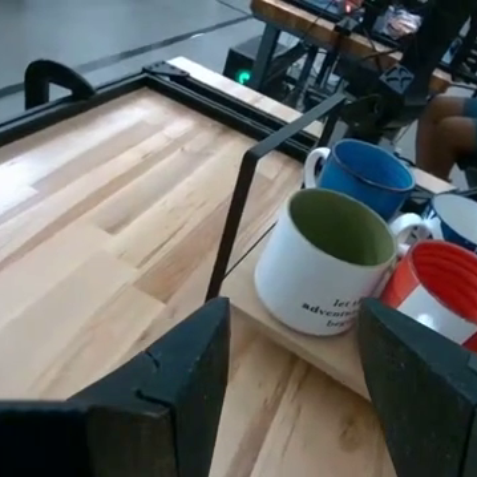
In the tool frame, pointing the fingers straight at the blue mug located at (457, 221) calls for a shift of 16 cm to the right and 5 cm down.
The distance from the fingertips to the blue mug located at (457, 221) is 31 cm.
